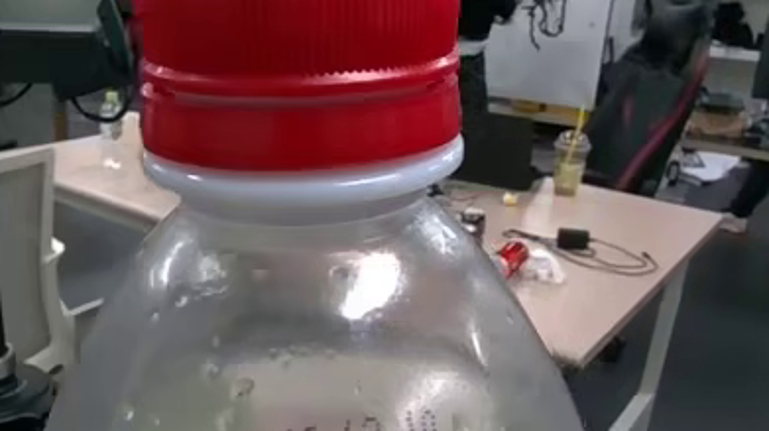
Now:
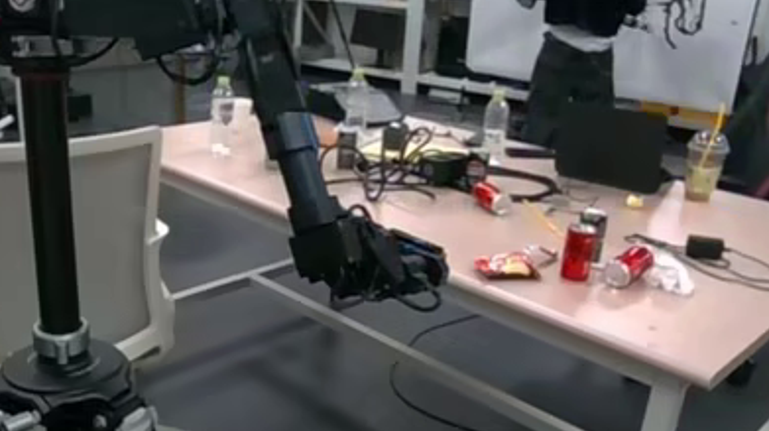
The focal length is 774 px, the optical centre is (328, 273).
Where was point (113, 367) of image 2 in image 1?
[40, 386]
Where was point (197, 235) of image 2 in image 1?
[92, 250]
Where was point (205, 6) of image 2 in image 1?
[115, 50]
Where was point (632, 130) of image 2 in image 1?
[504, 133]
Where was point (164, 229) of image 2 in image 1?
[60, 247]
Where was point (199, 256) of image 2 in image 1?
[92, 270]
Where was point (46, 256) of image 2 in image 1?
out of view
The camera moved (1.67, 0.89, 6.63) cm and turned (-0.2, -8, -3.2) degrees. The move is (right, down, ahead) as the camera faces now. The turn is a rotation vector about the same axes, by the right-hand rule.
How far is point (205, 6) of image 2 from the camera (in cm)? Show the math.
In image 1: (115, 50)
Lens distortion: small
Without the rotation = (115, 50) rotated by (0.2, 8, 3.2) degrees = (240, 45)
Parallax in y = 45 - 6 = 39 px
Pixels from centre = 45 - 273 = -228 px
Depth = (focal length × move down - pixels from centre × move ahead) / parallax = (774 × 0.89 - (-228) × 6.63) / 39 = (688.86 - (-1511.64)) / 39 = 2200.5 / 39 = 56.4 cm
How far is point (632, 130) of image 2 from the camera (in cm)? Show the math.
In image 1: (504, 133)
Lens distortion: small
Without the rotation = (504, 133) rotated by (0.2, 8, 3.2) degrees = (630, 138)
Parallax in y = 138 - 130 = 8 px, too small to triangulate
Depth by eye ≈ 197.4 cm
